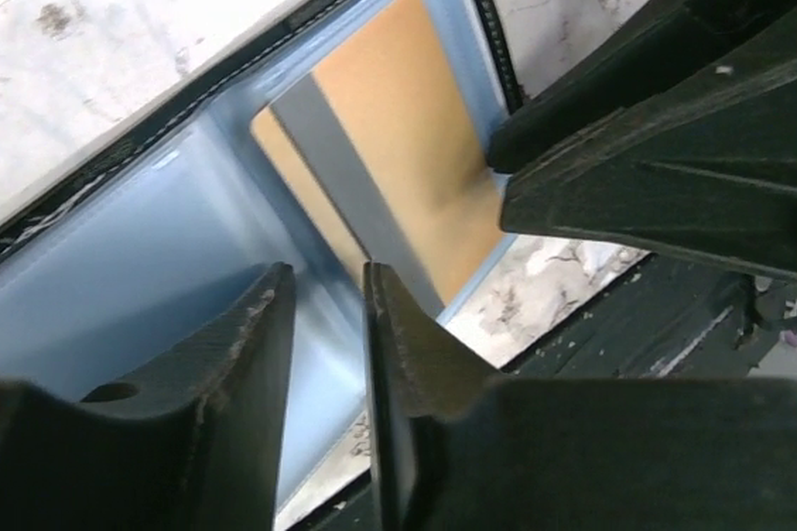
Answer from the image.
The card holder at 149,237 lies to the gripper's left.
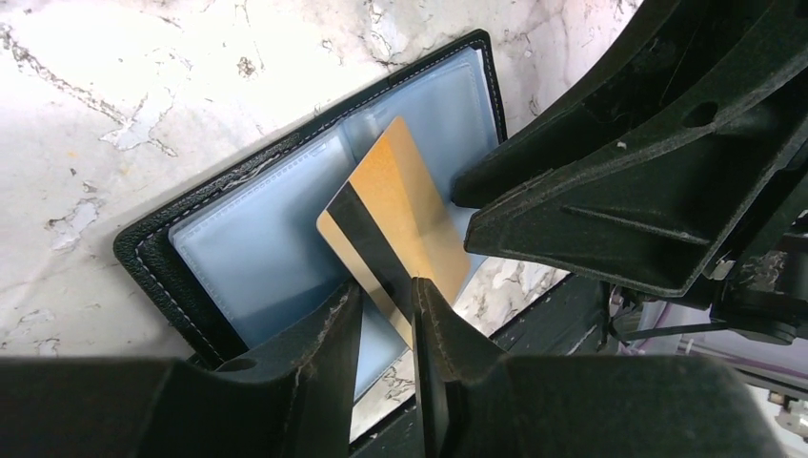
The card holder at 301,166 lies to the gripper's left.
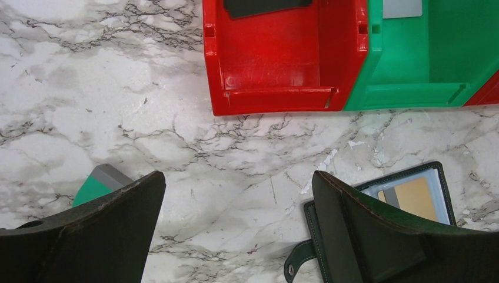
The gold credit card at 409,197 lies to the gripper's right.
